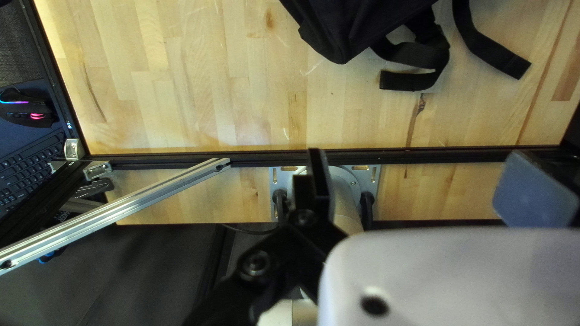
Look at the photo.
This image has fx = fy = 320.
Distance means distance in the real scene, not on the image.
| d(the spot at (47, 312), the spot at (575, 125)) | 1.201 metres |
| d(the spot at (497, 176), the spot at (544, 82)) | 0.164 metres |
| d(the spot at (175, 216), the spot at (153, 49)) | 0.302 metres |
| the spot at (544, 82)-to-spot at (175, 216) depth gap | 0.131 metres |
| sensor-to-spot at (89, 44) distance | 0.443 metres |
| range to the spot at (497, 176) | 0.544 metres |
